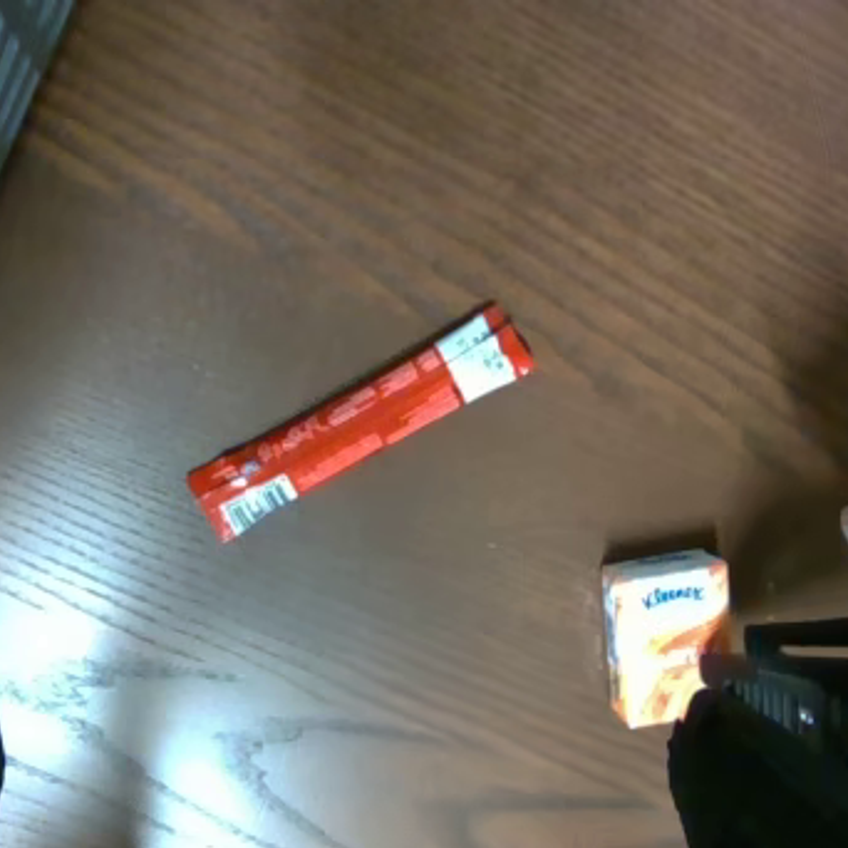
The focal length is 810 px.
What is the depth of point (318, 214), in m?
0.343
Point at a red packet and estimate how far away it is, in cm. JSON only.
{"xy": [477, 358], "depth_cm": 35.4}
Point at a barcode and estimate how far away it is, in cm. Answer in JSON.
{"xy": [271, 494], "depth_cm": 35.6}
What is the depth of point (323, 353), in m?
0.354
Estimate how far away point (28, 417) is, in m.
0.345
